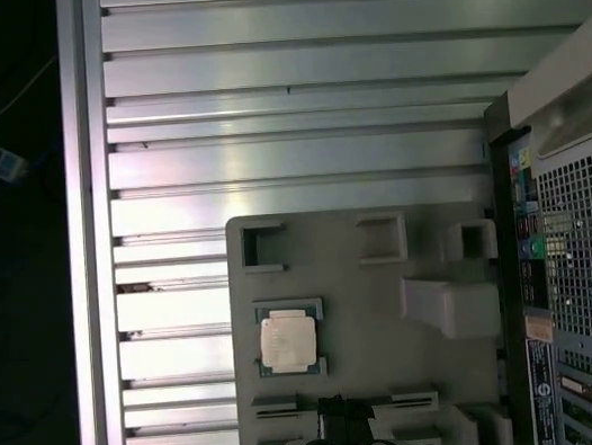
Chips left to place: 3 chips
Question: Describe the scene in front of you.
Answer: A grey moulded tray sits on a ribbed, shiny metal surface, with a square metal-topped computer chip resting in one of its holders. On the right is part of a computer case with a perforated metal panel and colourful ports, and the area on the far left is dark. Part of a dark gripper shows at the bottom edge.

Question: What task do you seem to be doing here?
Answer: Handling computer parts, perhaps picking up a processor

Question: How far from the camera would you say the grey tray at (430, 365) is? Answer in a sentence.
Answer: I'd estimate 35.7 cm.

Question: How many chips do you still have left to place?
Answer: I have 3 chips left to place.

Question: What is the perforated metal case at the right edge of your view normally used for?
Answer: Housing computer parts

